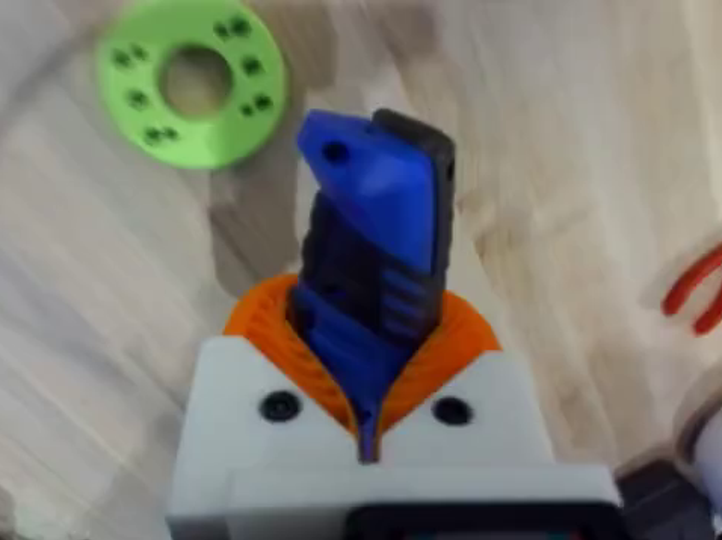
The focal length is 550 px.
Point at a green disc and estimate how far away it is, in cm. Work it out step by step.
Position in the image: (162, 27)
Edges: (98, 84), (284, 84)
Size in the image = 284 - 98 = 186 px
Actual size ≈ 8.8 cm
Distance = focal length * actual size / size in the image = 550 * 8.8 / 186 = 26.0 cm
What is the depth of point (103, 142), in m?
0.290
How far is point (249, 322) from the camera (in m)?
0.168
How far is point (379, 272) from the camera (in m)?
0.164
